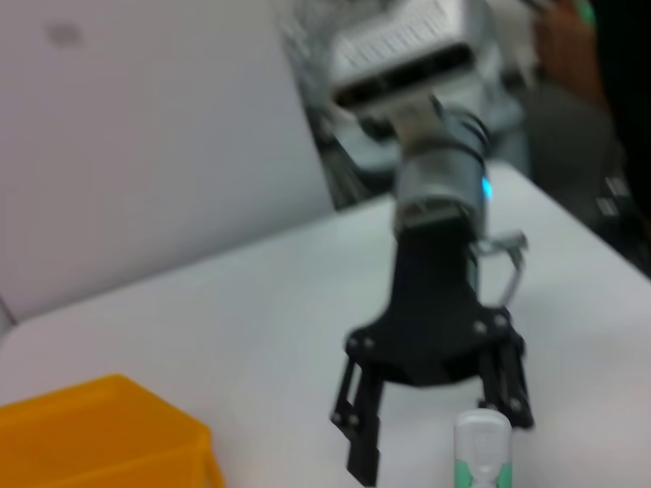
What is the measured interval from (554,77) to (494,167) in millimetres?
3185

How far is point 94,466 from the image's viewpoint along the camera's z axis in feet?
1.294

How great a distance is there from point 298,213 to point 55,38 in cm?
32.0

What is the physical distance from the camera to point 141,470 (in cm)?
39.5

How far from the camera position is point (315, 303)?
0.599m

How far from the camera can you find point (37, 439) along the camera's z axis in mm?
381

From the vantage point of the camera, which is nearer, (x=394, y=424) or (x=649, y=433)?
(x=649, y=433)

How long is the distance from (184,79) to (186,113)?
0.119ft

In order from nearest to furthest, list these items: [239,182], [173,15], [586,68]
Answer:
[173,15] < [239,182] < [586,68]

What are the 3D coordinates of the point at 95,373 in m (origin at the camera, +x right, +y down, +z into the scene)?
(-0.216, 0.122, 0.596)

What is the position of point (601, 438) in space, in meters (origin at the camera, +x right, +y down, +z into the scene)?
(0.171, 0.121, 0.395)

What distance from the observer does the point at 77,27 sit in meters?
0.621

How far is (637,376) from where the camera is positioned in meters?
0.428

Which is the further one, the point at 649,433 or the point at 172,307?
the point at 172,307

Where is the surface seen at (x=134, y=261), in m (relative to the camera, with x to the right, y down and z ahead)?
(-0.224, 0.021, 0.742)

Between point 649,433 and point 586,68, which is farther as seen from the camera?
point 586,68

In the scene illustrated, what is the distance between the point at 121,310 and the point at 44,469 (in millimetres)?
301

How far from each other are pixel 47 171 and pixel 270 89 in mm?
253

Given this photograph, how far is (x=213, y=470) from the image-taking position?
38.6 centimetres

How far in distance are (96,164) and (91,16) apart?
0.151 m

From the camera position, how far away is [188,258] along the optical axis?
75.9cm

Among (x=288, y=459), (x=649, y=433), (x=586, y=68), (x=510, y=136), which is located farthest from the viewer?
(x=586, y=68)

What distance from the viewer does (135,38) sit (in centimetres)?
64.0
